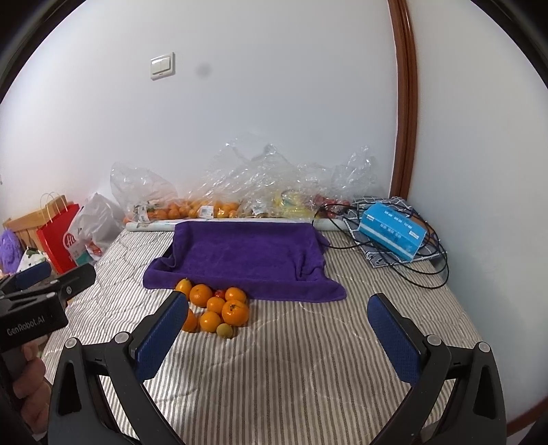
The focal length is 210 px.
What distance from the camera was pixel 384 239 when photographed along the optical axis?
1.465ft

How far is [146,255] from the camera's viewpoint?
469mm

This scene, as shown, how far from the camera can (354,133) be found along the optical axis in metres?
0.596

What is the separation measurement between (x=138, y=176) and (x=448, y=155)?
826mm

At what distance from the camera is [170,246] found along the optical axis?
447 mm

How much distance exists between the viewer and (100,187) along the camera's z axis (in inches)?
24.50

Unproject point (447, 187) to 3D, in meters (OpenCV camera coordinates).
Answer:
(0.464, -0.124, 0.431)

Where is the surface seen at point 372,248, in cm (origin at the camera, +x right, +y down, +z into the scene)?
(22.1, 3.6, 46.1)

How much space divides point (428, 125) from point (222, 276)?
70.9cm

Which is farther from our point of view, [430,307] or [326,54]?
[326,54]

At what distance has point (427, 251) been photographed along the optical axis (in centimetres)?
44.6

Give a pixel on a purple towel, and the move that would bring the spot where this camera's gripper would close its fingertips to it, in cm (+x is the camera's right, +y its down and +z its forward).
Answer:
(247, 253), offset (-7.1, 1.0, 34.2)

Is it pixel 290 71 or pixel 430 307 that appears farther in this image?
pixel 290 71

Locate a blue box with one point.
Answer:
[394, 233]

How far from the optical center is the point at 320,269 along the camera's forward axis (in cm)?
37.6

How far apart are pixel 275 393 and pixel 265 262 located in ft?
0.887

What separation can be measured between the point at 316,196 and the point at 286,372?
0.422m

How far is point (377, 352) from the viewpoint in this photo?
0.259m

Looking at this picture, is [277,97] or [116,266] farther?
[277,97]
